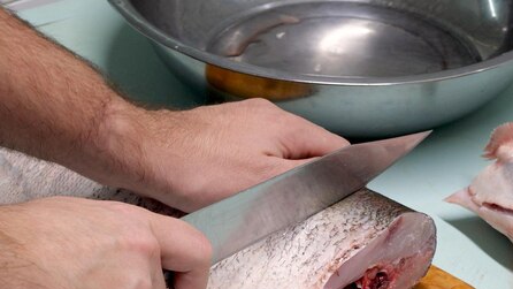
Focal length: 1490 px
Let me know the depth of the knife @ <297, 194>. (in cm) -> 115.7 cm
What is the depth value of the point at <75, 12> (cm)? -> 160.3 cm
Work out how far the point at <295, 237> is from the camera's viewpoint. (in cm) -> 115.6 cm
